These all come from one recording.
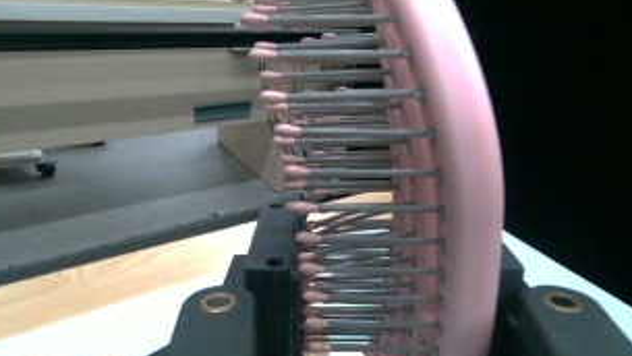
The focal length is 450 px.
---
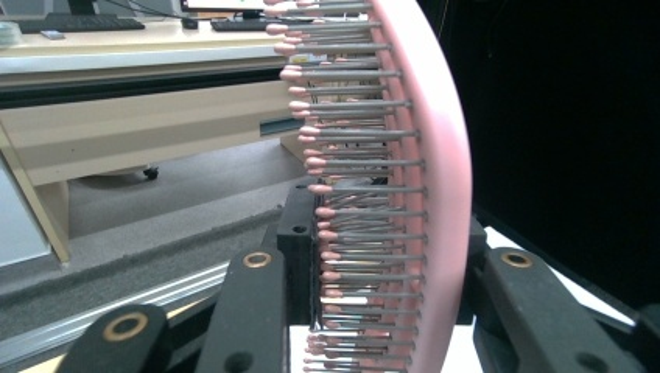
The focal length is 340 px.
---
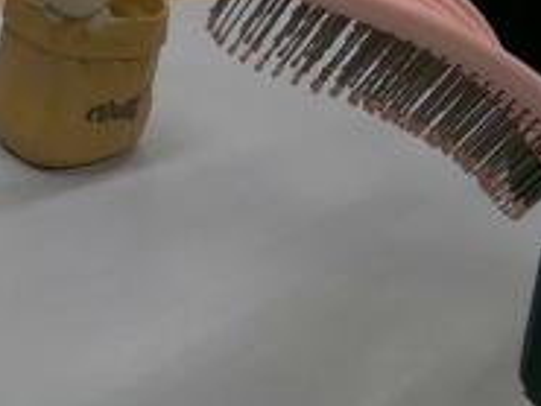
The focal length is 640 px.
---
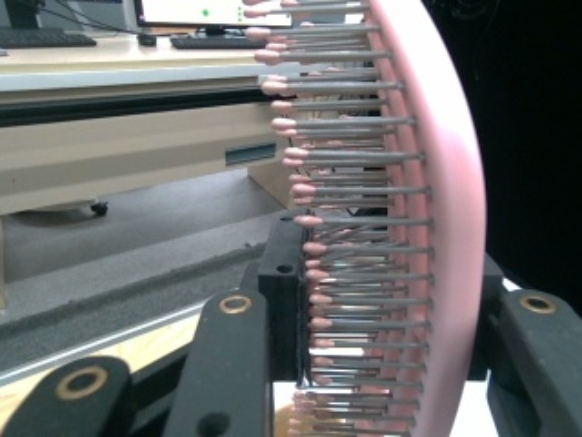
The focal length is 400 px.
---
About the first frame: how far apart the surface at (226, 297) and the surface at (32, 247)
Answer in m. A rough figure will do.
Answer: Looks like 1.6 metres.
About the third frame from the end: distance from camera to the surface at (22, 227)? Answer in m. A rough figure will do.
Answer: I'd say 1.1 metres.
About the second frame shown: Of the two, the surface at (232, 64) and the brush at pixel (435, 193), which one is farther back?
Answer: I'd go with the surface at (232, 64).
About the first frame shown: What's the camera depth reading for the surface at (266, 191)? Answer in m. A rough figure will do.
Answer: Approximately 1.9 metres.
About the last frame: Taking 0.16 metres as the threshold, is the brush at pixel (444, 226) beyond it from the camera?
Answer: no
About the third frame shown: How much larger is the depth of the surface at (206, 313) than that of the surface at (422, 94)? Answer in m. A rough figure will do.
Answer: Just about 0.1 metres.
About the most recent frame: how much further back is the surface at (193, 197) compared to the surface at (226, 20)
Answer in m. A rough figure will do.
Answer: Approximately 0.4 metres.
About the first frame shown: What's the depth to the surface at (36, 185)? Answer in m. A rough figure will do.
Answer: Approximately 1.7 metres.
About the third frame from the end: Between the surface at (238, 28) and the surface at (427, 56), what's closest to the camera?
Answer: The surface at (427, 56) is nearer.
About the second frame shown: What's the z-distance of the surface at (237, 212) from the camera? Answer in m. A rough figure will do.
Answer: The surface at (237, 212) sits about 1.5 metres away.
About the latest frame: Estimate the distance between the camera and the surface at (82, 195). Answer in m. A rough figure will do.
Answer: Estimated at 1.3 metres.
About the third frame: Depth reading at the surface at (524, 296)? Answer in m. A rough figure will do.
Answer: Roughly 0.3 metres from the viewpoint.
